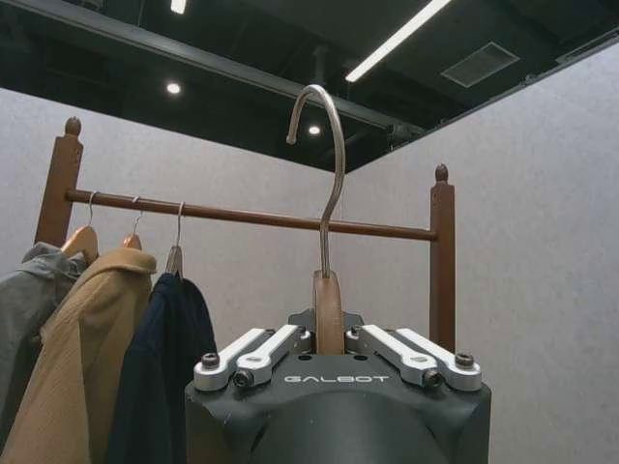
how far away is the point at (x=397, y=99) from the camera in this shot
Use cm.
About 469.0 cm
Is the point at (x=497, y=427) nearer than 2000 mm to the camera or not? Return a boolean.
True
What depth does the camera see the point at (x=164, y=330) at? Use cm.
About 54.8 cm
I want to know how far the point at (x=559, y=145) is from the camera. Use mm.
About 1413 mm
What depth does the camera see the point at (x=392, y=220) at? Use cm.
About 214.1 cm
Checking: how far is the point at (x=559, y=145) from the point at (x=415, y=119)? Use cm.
About 370.1 cm
